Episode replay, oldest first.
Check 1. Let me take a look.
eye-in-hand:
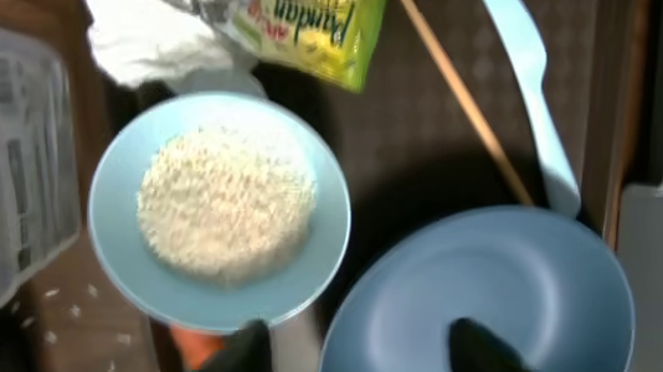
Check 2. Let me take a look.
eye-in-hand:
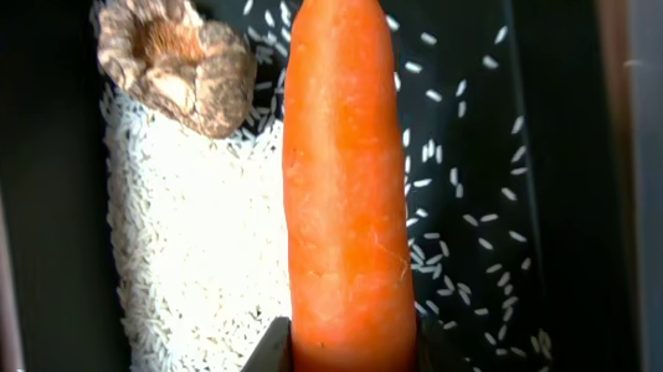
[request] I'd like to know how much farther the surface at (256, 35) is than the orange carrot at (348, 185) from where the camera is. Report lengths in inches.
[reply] 3.1
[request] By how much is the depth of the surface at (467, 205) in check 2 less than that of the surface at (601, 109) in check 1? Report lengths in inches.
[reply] 3.9
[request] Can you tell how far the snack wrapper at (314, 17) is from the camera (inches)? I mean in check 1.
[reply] 8.4
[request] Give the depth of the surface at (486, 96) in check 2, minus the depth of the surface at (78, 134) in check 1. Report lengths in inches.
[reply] -2.8
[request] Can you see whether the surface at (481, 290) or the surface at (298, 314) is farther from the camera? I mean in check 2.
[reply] surface at (481, 290)
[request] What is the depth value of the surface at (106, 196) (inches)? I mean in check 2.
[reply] 6.4
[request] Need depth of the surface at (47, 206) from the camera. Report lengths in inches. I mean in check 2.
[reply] 5.6
